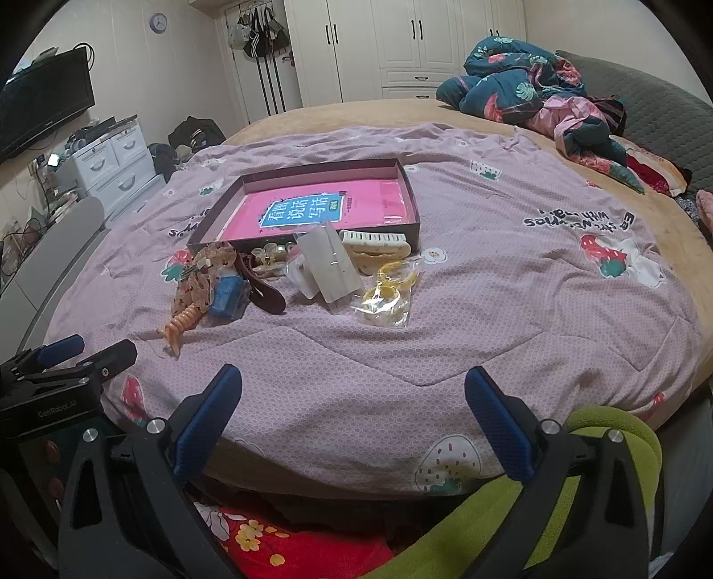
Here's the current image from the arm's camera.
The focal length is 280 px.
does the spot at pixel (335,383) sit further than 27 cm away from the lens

no

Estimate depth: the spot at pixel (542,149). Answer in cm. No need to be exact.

59 cm

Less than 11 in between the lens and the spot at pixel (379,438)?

yes

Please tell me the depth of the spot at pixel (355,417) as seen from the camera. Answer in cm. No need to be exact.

19 cm

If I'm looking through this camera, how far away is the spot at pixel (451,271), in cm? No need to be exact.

27 cm

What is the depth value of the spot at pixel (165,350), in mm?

239 mm

